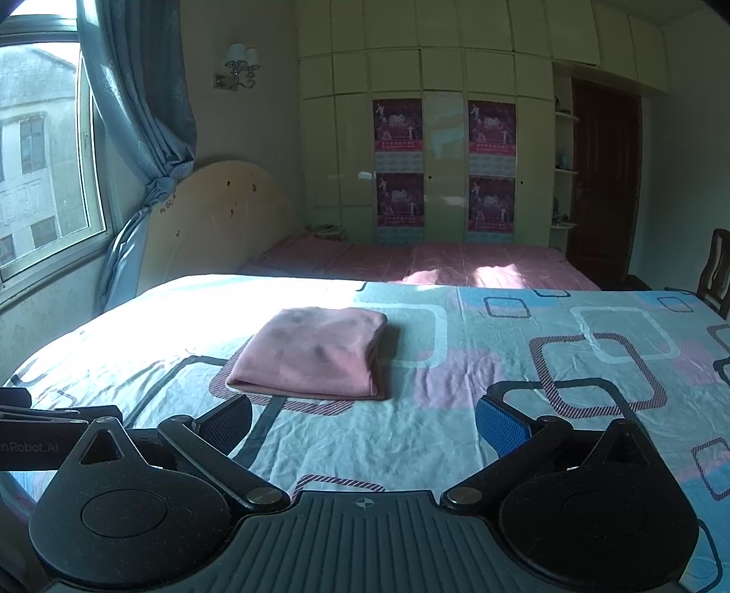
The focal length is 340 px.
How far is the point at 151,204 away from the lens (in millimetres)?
1120

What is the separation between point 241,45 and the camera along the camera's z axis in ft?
4.293

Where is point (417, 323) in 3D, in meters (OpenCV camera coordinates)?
(0.108, 0.019, 0.712)

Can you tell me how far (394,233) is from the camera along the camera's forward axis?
9.227ft

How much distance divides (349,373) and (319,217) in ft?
8.453

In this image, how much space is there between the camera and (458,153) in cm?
242.5

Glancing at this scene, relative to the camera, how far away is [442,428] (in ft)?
1.420

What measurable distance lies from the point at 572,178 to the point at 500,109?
1.084m

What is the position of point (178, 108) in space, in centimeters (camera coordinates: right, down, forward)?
(-76.3, -83.9, 105.2)

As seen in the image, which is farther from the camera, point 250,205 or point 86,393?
point 250,205

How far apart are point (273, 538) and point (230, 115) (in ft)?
6.789

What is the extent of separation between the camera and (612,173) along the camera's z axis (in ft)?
8.320

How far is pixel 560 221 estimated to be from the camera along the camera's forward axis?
8.791 feet

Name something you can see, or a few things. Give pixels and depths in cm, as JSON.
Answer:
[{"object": "pink cover", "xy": [434, 265], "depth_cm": 175.0}, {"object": "headboard", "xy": [215, 215], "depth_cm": 153.5}, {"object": "sheet", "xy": [548, 365], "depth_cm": 54.5}]

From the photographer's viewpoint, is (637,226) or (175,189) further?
(637,226)

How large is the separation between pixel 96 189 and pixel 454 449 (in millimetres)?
1416

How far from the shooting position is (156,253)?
1.169 m

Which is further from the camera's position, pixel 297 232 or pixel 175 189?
pixel 297 232
